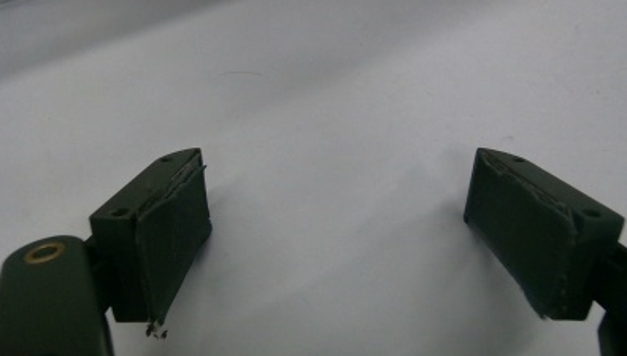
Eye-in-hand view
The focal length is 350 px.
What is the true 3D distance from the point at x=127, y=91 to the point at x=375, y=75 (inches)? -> 3.6 inches
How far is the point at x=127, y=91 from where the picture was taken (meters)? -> 0.125 meters
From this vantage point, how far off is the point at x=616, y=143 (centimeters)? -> 11.6 centimeters
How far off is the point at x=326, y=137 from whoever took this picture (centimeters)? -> 11.7 centimeters
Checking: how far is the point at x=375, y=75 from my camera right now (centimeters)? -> 12.9 centimeters
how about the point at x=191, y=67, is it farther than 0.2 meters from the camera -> nope
